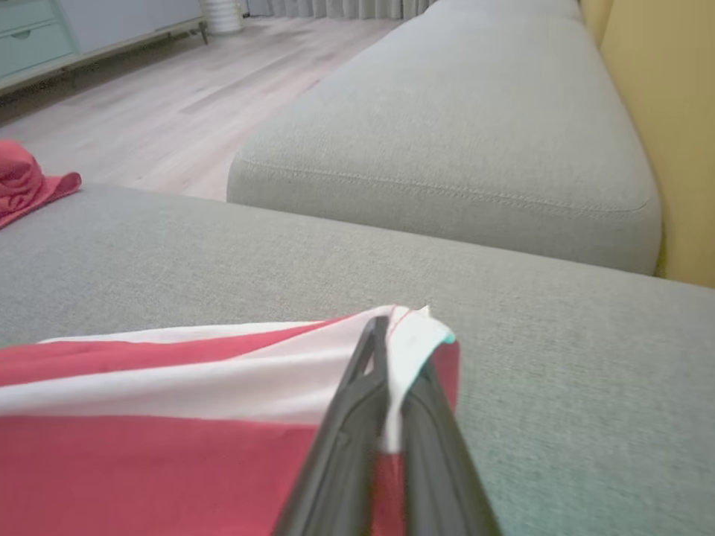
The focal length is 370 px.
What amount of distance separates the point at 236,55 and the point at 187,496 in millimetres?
2851

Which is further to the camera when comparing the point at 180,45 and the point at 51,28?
the point at 180,45

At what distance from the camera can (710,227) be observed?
0.332 meters

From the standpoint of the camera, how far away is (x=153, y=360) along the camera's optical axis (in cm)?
17.4

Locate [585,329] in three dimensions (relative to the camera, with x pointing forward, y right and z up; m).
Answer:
(0.198, 0.131, -0.035)

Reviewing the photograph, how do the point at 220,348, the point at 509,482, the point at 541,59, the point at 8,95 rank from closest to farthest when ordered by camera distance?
1. the point at 509,482
2. the point at 220,348
3. the point at 541,59
4. the point at 8,95

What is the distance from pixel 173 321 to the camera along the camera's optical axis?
0.223 meters

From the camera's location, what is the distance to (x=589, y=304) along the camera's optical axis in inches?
8.48

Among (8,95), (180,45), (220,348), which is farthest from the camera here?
(180,45)

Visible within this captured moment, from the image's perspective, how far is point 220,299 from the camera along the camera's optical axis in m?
0.236

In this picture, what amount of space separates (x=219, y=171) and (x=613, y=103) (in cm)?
108.6

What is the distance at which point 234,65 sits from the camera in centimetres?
228.7

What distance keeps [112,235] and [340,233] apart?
0.613 ft

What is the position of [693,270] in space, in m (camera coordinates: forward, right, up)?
(0.348, 0.348, -0.001)

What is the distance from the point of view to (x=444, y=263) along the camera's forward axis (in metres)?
0.263

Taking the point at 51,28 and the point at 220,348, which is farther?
the point at 51,28

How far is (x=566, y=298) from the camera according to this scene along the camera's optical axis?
22.1cm

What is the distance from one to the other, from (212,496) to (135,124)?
186.7 centimetres

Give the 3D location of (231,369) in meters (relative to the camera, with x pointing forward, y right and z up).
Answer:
(0.153, -0.052, -0.042)

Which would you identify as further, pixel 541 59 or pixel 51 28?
pixel 51 28

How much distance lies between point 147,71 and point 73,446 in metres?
2.703

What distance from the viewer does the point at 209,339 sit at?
0.180 m

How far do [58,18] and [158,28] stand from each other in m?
0.635
